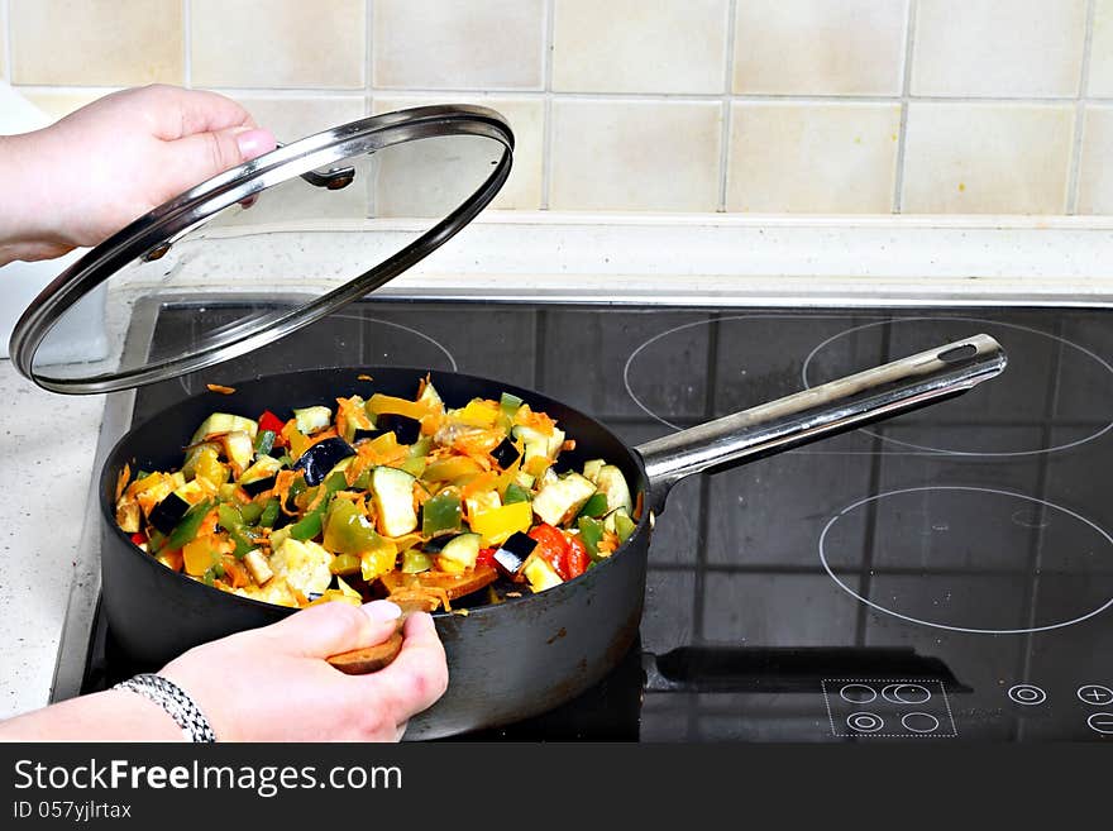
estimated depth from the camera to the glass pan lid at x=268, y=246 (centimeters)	103.3
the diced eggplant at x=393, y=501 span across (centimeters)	1.9
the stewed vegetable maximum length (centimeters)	25.4
